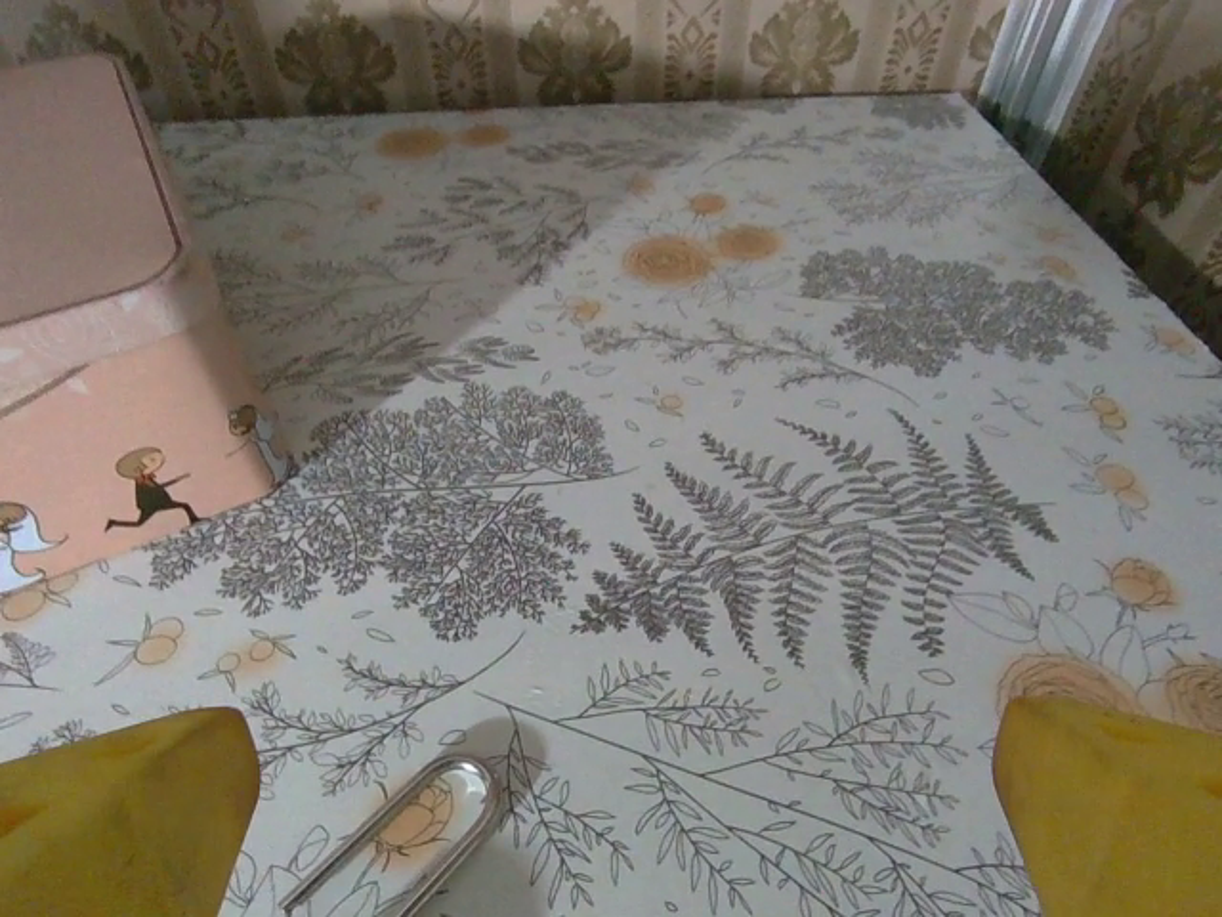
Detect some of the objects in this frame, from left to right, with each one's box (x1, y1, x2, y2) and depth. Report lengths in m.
1. pink box: [0, 55, 292, 594]; 0.203 m
2. silver metal tongs: [281, 755, 502, 917]; 0.185 m

